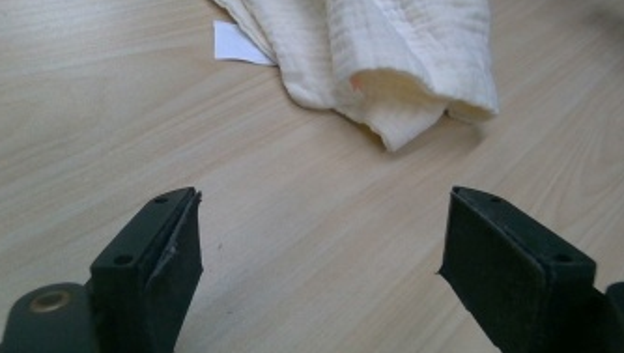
(1) What distance is the small white label at (238, 43) from the camera at?
Solution: approx. 8.5 in
(2) For the log: distance between point (503, 225) and the small white label at (238, 43)?
Solution: approx. 6.8 in
(3) Which is closer to where the photo was taken from, point (348, 66) or point (333, 329)?
Solution: point (333, 329)
(4) Estimate depth: point (195, 43).
Solution: approx. 8.0 in
(5) What's the depth to point (503, 225)?
Solution: approx. 3.2 in
(6) i need the depth for point (352, 10)
Solution: approx. 7.6 in
(7) distance from camera to point (271, 94)?
Solution: approx. 7.9 in
